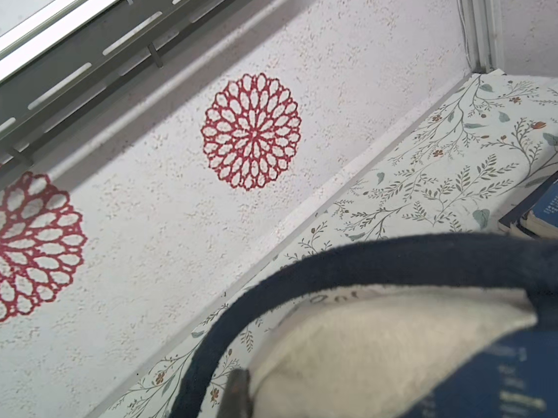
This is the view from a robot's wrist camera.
Estimate the distance from the camera to point (x=261, y=122). -> about 19.7 inches
Estimate the distance from the camera to point (x=240, y=263). -> about 22.6 inches
Estimate the distance from the camera to point (x=163, y=112). -> about 17.0 inches
Estimate the distance from the camera to point (x=343, y=147). -> about 23.0 inches
Estimate the distance from the camera to point (x=302, y=74). -> about 19.7 inches
Estimate the distance from the camera to point (x=226, y=190). -> about 20.3 inches
